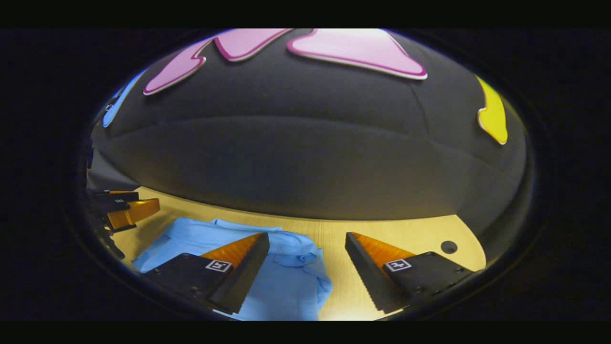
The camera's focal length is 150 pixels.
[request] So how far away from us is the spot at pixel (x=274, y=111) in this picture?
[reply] about 14 cm
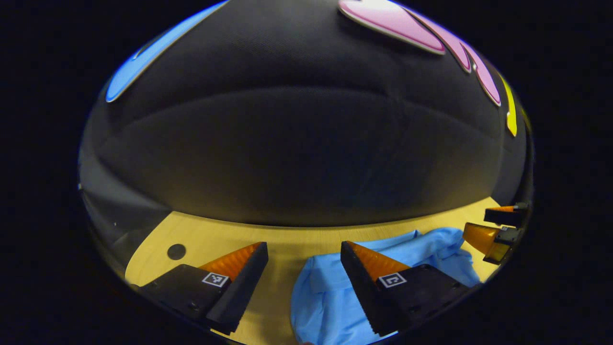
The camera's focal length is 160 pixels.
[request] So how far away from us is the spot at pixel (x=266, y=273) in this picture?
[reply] about 19 cm
